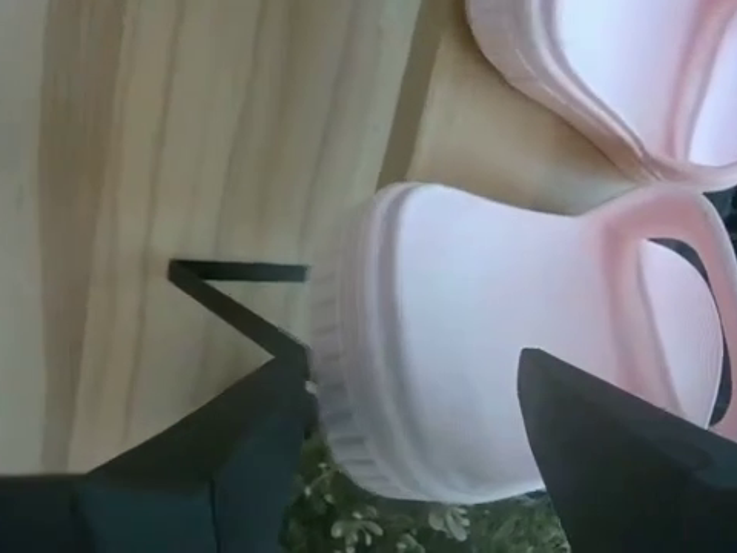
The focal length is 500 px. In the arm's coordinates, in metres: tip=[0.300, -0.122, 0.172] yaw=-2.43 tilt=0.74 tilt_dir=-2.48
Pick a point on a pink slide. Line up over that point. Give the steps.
Pink slide: at (459, 278)
Going straight down, the gripper lands at: (421, 364)
Gap right in the picture ≈ 0.020 m
Gap up in the picture ≈ 0.013 m
Picture right, in the arm's axes = (cos(yaw), sin(yaw)) = (cos(-2.43), sin(-2.43)) = (-0.757, -0.653)
Picture up, in the arm's axes = (-sin(yaw), cos(yaw)) = (0.653, -0.757)
Move = gap right · picture right + gap up · picture up = 0.020 · (-0.757, -0.653) + 0.013 · (0.653, -0.757) = (-0.007, -0.023) m
Target = tip + move = (0.300, -0.122) + (-0.007, -0.023) = (0.293, -0.145) m
Length of the move = √((-0.007)² + (-0.023)²) = 0.024 m
Lined up already (within 0.02 m)? 0.024 ≥ 0.02, so no
